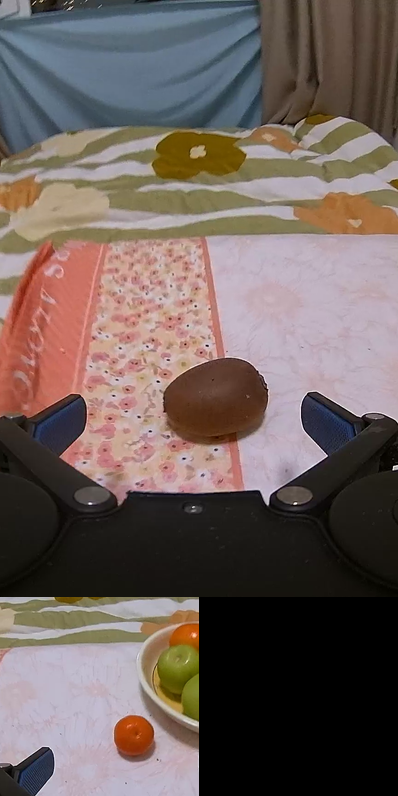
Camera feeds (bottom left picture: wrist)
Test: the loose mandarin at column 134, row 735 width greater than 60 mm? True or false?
false
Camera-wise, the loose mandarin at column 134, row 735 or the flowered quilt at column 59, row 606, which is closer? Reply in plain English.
The loose mandarin is closer to the camera.
